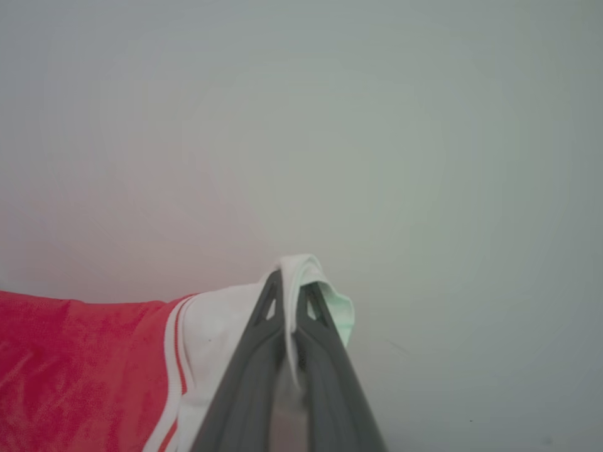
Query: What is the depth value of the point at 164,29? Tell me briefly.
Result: The camera sees the point at 164,29 at a depth of 227mm.
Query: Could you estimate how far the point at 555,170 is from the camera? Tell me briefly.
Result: Along the camera's viewing axis, the point at 555,170 is 210mm out.
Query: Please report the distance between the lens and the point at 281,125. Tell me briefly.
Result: The point at 281,125 is at a depth of 230mm.
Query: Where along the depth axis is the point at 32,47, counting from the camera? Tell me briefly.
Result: The point at 32,47 appears at a camera distance of 227mm.
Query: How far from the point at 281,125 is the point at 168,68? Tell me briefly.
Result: Going straight from the point at 168,68 to the point at 281,125 covers 97mm.
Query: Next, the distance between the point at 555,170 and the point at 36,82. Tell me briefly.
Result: A straight line from the point at 555,170 to the point at 36,82 would be 395mm long.
